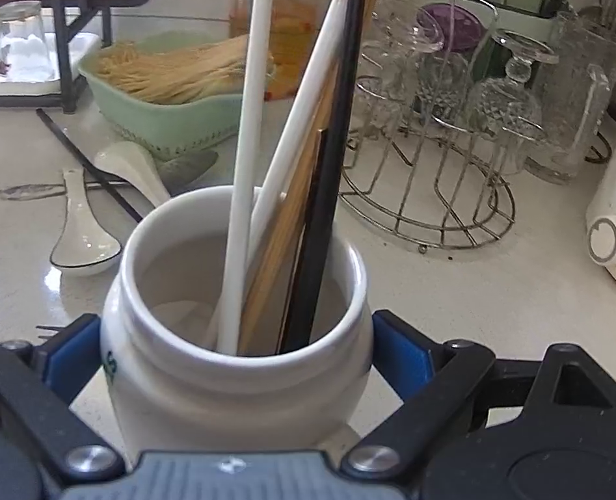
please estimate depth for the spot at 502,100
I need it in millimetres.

~362 mm

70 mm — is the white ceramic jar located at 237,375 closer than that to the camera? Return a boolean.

false

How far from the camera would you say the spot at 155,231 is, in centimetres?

~11.9 cm

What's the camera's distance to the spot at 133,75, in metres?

~0.355 m

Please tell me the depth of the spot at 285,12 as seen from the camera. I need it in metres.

~0.423 m

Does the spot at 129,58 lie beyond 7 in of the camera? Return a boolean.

true

